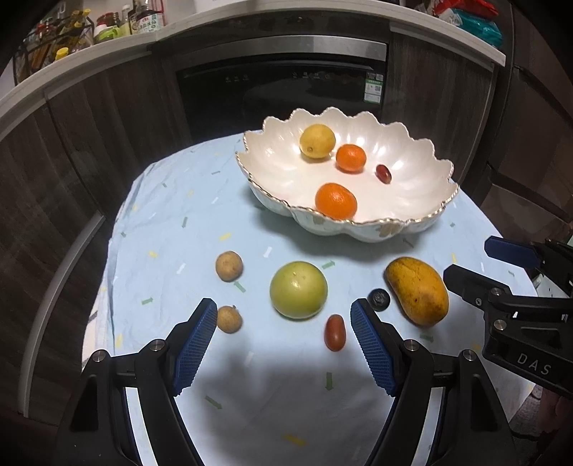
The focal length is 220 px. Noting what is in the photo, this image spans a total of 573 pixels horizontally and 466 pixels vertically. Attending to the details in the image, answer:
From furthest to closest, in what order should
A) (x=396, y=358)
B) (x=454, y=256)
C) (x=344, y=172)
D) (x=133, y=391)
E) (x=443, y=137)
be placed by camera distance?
(x=443, y=137)
(x=344, y=172)
(x=454, y=256)
(x=133, y=391)
(x=396, y=358)

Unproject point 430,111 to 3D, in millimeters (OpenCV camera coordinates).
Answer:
(386, -348, 401)

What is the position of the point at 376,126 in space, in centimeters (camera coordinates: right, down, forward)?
(15.7, -20.0, 31.1)

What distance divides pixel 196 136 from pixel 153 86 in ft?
0.793

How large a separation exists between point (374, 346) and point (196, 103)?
718mm

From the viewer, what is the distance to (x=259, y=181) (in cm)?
24.3

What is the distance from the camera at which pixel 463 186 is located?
0.518 m

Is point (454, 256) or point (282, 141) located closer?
point (454, 256)

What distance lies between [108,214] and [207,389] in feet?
1.650

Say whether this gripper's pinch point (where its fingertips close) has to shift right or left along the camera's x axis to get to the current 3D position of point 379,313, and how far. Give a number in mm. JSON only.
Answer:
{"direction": "right", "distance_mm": 86}

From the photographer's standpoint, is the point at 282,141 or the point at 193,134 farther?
the point at 193,134

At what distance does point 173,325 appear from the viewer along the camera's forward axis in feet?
0.575

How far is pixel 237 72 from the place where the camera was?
44.2 centimetres

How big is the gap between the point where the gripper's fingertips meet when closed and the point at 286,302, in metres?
0.030

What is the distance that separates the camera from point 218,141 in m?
0.401

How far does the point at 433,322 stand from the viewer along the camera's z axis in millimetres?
147

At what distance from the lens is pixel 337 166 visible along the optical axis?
31.2cm

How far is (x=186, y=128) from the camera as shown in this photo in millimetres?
602

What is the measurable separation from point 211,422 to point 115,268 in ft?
0.674

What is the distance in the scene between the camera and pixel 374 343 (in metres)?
0.081

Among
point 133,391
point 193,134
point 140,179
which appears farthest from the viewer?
point 193,134

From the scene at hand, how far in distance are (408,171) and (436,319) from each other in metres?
0.231

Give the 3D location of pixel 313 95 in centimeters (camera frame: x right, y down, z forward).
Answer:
(7.7, -38.3, 46.9)

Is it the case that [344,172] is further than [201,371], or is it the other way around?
[344,172]

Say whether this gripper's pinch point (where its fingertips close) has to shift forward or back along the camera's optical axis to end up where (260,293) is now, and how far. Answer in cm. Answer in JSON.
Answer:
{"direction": "forward", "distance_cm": 6.7}

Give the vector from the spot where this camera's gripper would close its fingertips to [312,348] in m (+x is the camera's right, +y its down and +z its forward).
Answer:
(0.024, 0.049, 0.033)

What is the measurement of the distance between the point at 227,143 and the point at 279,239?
0.879 ft
